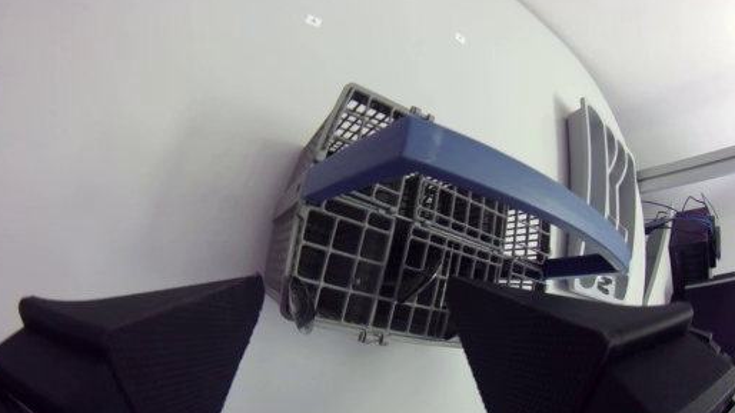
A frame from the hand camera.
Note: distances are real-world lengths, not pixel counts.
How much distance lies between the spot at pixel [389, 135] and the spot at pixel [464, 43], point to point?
My estimate is 42.4 centimetres.
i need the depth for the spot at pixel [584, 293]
44.5 centimetres.
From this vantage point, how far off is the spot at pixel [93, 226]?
20.8 centimetres or so.
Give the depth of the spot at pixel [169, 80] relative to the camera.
The depth is 25.5 centimetres.
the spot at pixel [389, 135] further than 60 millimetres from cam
Yes.
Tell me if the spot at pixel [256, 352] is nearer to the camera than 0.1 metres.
No.
